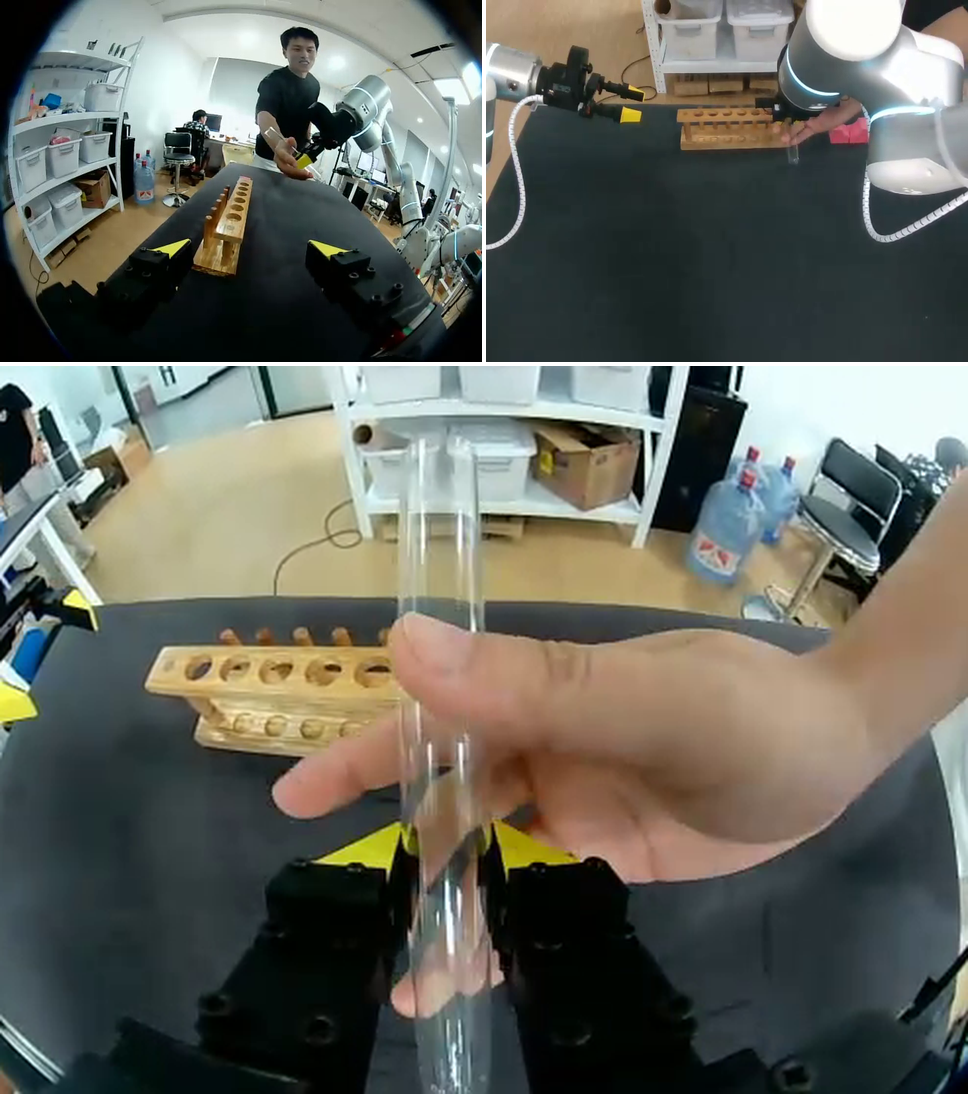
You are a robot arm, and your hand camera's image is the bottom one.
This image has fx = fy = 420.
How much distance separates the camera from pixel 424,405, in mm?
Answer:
1009mm.
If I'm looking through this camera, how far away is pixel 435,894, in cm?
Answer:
9.8cm.
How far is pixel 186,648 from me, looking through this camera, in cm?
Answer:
22.3cm.
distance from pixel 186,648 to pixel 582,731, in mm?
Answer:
262mm.
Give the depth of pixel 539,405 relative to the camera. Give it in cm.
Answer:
101.1cm.
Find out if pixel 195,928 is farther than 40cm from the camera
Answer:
No.
